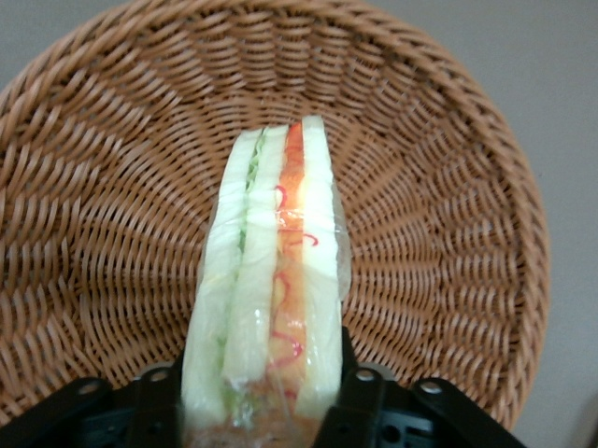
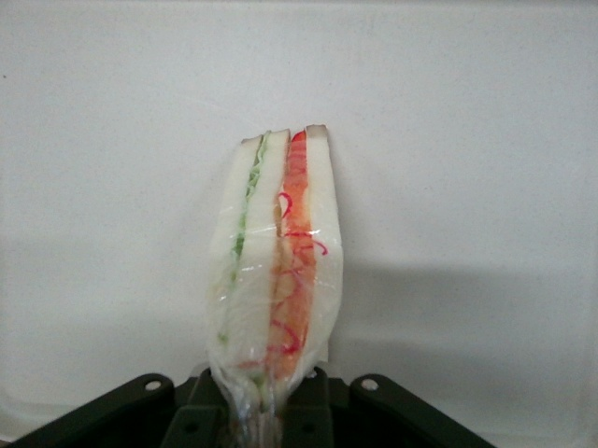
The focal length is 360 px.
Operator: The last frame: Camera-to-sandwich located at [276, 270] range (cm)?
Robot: 13.4 centimeters
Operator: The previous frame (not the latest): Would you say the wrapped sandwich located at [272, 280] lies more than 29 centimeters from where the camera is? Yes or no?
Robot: no
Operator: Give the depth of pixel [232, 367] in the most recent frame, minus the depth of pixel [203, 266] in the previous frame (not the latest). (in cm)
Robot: -2.6 centimeters
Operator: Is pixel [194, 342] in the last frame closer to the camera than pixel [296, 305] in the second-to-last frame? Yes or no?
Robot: no
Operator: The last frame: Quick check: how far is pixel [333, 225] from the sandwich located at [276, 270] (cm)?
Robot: 3.4 centimeters
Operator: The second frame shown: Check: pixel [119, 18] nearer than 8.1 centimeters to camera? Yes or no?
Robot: no
